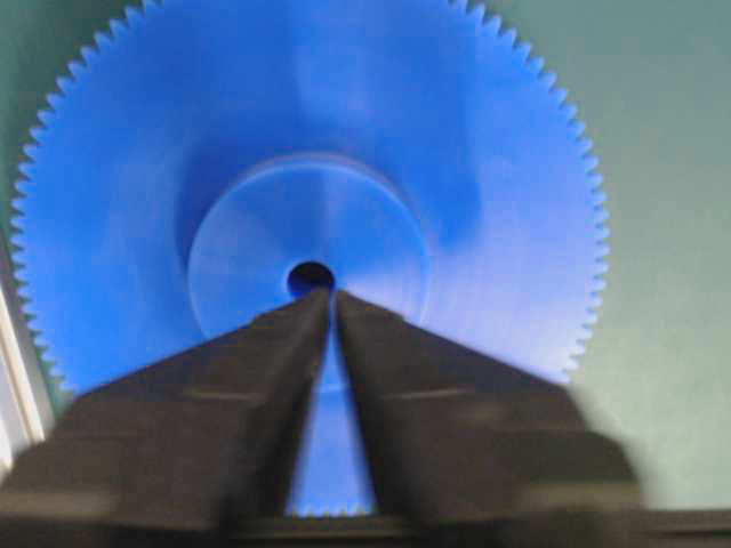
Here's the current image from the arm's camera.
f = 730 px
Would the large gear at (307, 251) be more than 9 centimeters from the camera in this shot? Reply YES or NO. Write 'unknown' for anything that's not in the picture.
YES.
